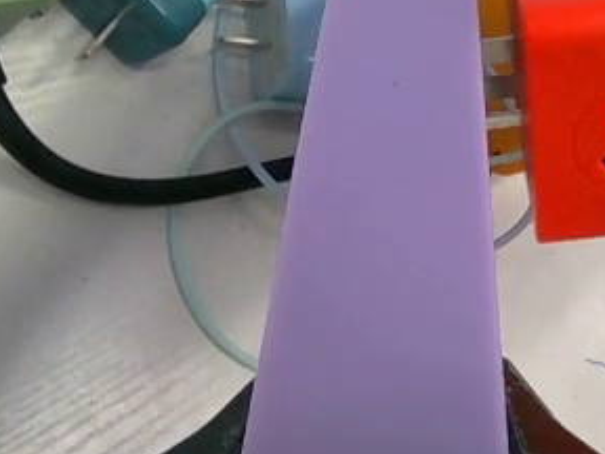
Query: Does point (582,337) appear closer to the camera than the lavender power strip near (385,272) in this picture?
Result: no
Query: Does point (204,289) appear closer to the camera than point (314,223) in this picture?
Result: no
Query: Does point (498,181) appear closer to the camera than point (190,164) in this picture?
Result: no
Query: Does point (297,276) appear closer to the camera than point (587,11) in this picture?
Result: yes
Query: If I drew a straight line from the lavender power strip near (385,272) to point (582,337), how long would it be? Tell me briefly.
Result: Around 27.3 cm.
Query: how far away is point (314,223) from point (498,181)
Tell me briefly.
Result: They're about 22.3 cm apart.
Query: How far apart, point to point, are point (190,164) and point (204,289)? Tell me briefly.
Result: Around 3.4 cm.
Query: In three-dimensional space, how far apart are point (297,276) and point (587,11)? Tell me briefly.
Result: Straight line: 8.1 cm.
